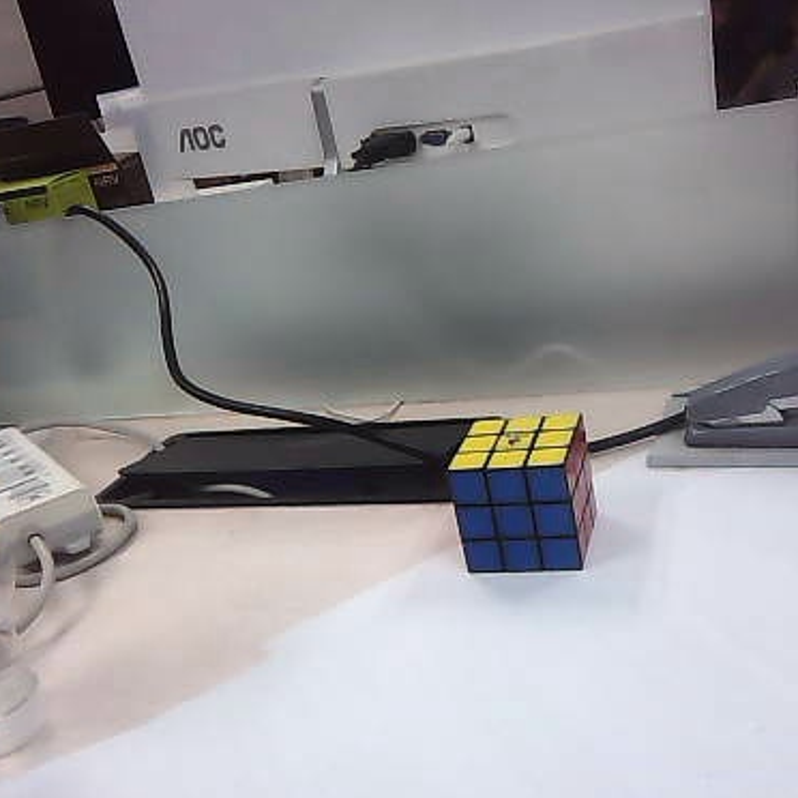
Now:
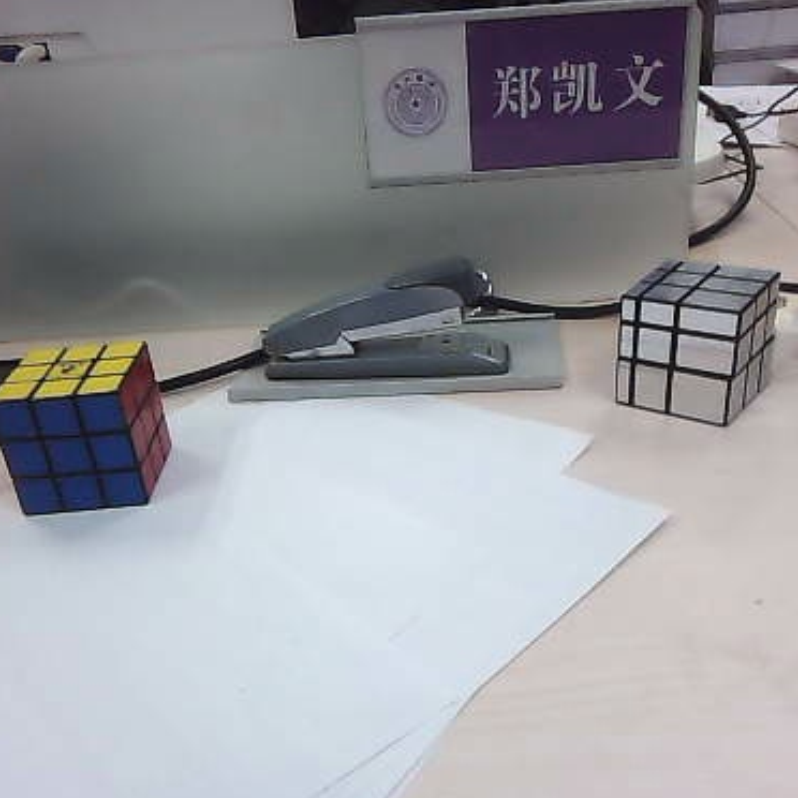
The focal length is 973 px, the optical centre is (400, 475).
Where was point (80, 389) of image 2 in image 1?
[529, 461]
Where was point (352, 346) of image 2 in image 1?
[781, 414]
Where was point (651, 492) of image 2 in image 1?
out of view
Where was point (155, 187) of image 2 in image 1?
[576, 258]
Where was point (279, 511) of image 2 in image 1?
[719, 588]
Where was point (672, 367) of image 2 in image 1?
out of view
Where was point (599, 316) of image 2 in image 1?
out of view
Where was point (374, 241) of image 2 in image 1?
out of view
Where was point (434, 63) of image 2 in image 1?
out of view
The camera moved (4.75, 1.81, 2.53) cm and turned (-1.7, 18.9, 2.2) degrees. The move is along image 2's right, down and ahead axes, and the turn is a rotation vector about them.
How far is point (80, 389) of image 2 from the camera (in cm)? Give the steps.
In image 1: (529, 461)
Lens distortion: small
With the camera's turn undone = (529, 461) rotated by (1.7, -18.9, -2.2) degrees = (204, 433)
Parallax in x = 204 - 80 = 124 px
Pixels from centre = 204 - 400 = -196 px
Depth = (focal length * move right - pixels from centre * move ahead) / parallax = (973 * 4.75 - (-196) * 2.53) / 124 = (4621.75 - (-495.88)) / 124 = 5117.63 / 124 = 41.3 cm
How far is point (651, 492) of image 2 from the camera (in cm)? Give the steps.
In image 1: out of view, so can't triangulate
Depth by eye: about 41.7 cm
